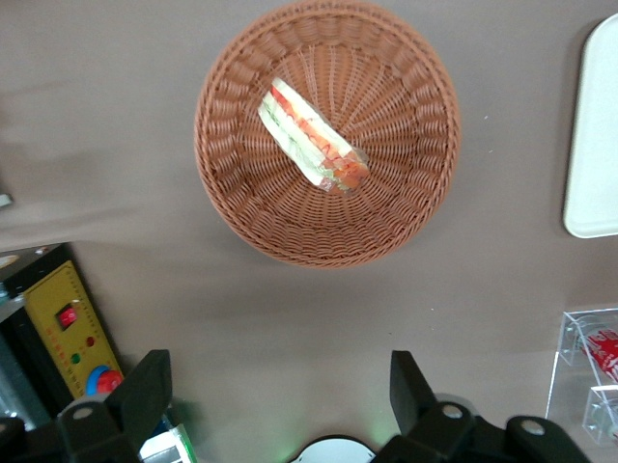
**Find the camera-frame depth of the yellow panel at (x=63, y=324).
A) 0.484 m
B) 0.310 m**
A

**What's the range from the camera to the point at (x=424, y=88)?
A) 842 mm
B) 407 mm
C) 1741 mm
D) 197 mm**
B

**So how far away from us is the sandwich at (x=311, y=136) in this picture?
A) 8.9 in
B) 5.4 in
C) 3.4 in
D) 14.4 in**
D

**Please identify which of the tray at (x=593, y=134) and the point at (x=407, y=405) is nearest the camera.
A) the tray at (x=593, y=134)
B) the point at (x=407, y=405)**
B

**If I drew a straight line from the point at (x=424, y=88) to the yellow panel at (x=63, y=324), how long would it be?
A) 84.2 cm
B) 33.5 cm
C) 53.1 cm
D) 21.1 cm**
C

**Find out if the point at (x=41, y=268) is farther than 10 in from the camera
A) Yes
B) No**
A

